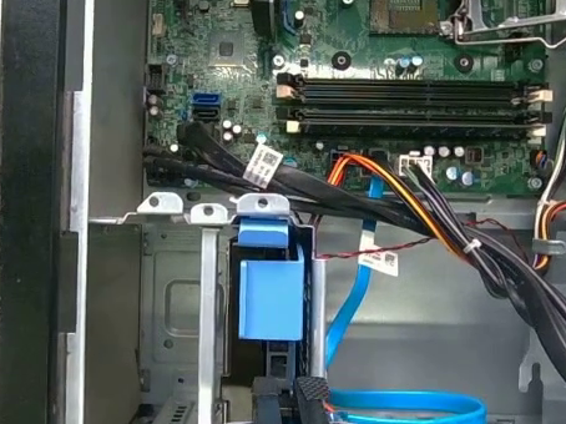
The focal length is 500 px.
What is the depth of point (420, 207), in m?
0.252
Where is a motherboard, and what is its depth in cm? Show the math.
Position in the image: (303, 20)
Opposite edges: (148, 50), (546, 50)
Size in the image = 546 − 148 = 398 px
Real size ≈ 24.7 cm
Depth = focal length × real size / size in the image = 500 × 24.7 / 398 = 31.0 cm
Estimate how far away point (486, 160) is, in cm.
30.4
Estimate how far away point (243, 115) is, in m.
0.309
